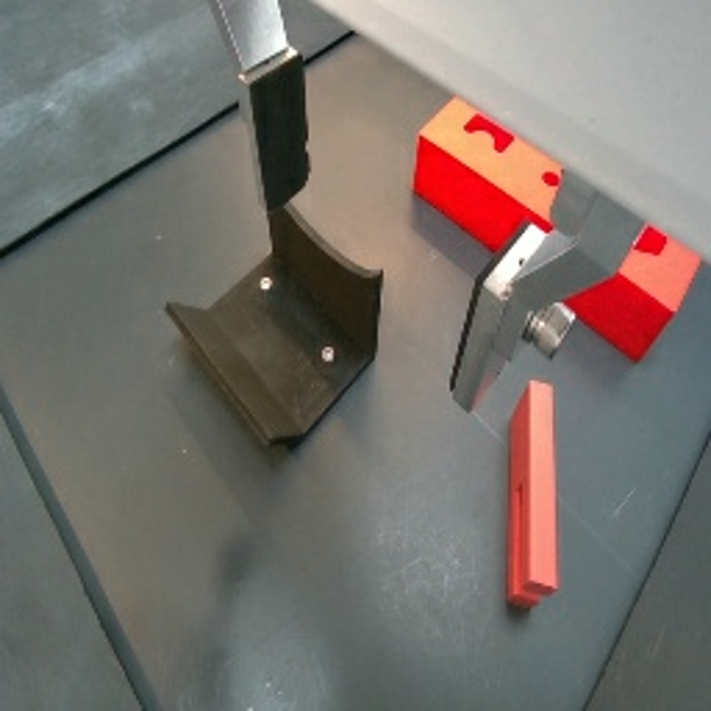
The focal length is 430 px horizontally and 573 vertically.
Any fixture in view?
yes

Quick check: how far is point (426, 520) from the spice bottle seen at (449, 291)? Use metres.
spice bottle not found

